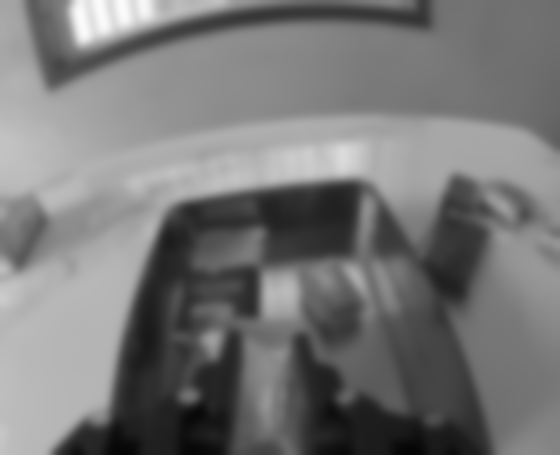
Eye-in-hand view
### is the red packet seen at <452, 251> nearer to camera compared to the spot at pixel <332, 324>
no

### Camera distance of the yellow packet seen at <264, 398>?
approximately 0.128 metres

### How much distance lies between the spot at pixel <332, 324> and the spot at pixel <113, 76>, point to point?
approximately 1.134 metres

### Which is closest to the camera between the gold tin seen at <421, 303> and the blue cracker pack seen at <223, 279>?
the gold tin

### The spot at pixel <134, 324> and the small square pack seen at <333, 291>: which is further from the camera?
the small square pack seen at <333, 291>

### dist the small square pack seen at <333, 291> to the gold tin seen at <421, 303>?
approximately 0.059 metres

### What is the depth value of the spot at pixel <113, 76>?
approximately 0.861 metres

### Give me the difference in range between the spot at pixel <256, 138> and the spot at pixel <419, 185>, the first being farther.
approximately 0.151 metres

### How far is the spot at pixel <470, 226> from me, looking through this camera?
approximately 0.243 metres

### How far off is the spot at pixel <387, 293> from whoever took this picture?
approximately 0.205 metres

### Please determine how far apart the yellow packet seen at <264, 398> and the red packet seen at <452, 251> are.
approximately 0.194 metres

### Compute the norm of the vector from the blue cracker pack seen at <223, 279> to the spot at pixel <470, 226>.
approximately 0.233 metres

